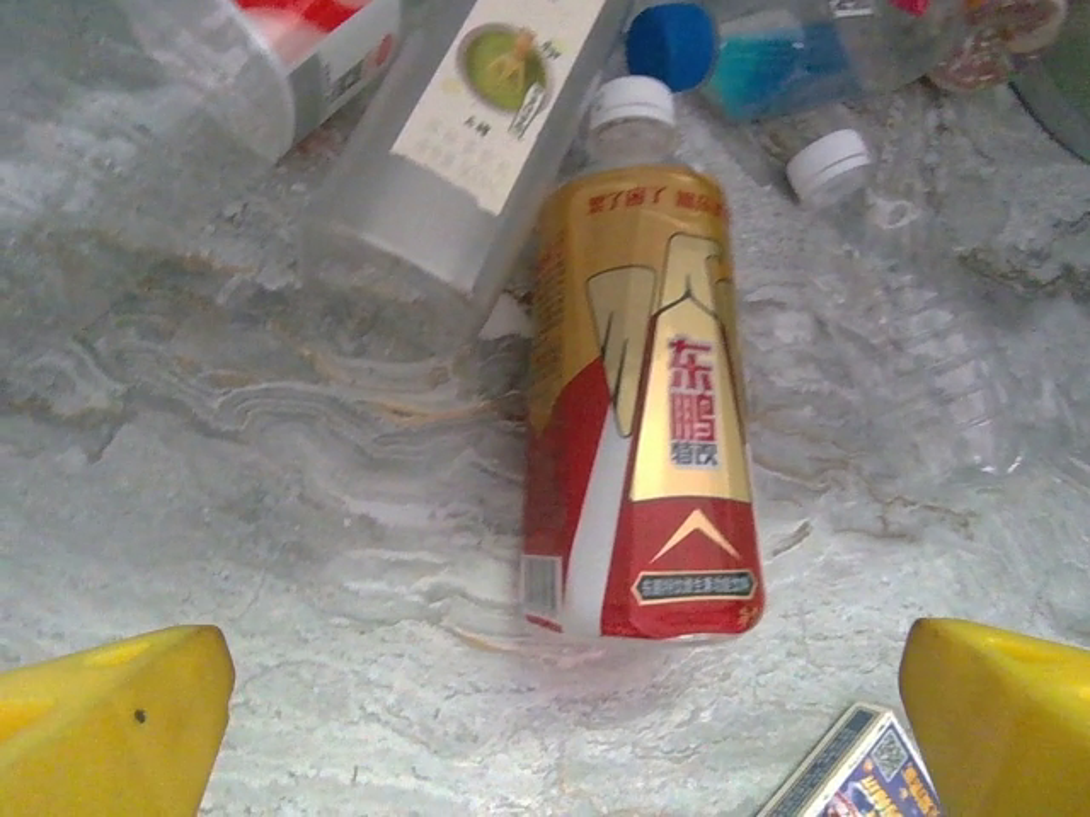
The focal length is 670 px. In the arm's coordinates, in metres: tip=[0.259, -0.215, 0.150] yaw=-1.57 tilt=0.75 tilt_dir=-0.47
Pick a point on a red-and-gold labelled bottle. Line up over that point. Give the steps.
Red-and-gold labelled bottle: pixel (641, 528)
Spot straight below the gripper: (398, 598)
Error right in the image ≈ 0.051 m
Error up in the image ≈ 0.021 m
Image right, in the arm's axes = (cos(yaw), sin(yaw)) = (cos(-1.57), sin(-1.57)) = (0.001, -1.000)
Image up, in the arm's axes = (-sin(yaw), cos(yaw)) = (1.000, 0.001)
Move = error right · image right + error up · image up = 0.051 · (0.001, -1.000) + 0.021 · (1.000, 0.001) = (0.021, -0.051) m
Goal = tip + move = (0.259, -0.215) + (0.021, -0.051) = (0.280, -0.266) m
Distance to move = √(0.021² + (-0.051)²) = 0.055 m
Lined up before moving (within 0.02 m)? 0.055 ≥ 0.02, so no
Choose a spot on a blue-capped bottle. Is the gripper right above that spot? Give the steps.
Blue-capped bottle: pixel (789, 55)
Spot straight below the gripper: (398, 598)
Error right in the image ≈ 0.130 m
Error up in the image ≈ 0.203 m
Image right, in the arm's axes = (cos(yaw), sin(yaw)) = (cos(-1.57), sin(-1.57)) = (0.001, -1.000)
Image up, in the arm's axes = (-sin(yaw), cos(yaw)) = (1.000, 0.001)
Move = error right · image right + error up · image up = 0.130 · (0.001, -1.000) + 0.203 · (1.000, 0.001) = (0.203, -0.130) m
Goal = tip + move = (0.259, -0.215) + (0.203, -0.130) = (0.462, -0.345) m
Distance to move = √(0.203² + (-0.130)²) = 0.241 m
Lined up (within 0.02 m)? 0.241 ≥ 0.02, so no
